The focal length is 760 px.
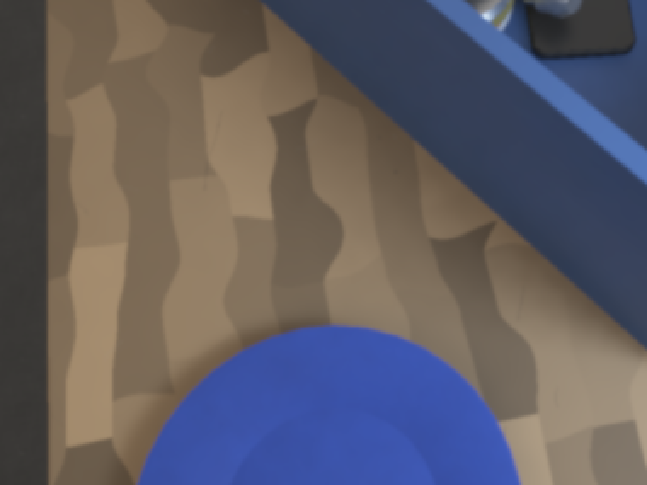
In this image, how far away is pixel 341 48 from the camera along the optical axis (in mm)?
456

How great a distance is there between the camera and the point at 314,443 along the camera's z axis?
1.413 feet

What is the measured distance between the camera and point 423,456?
419 mm

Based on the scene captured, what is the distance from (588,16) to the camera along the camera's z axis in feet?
1.546

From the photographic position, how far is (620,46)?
462 millimetres

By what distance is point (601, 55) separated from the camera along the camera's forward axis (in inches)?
18.40

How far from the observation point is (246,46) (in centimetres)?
51.3

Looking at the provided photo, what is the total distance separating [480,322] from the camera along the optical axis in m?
0.438
